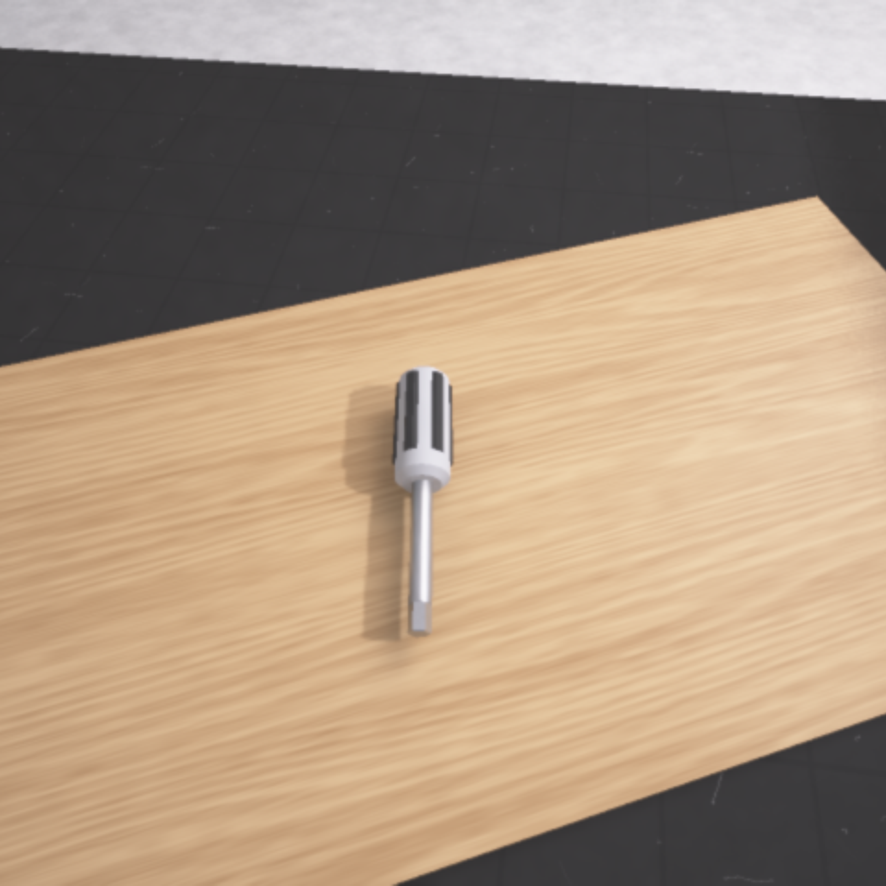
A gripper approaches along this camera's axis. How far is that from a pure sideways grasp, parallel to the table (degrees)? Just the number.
56
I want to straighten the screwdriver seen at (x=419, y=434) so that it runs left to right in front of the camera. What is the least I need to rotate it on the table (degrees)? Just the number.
90
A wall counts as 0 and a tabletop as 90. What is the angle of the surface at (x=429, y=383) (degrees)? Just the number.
82
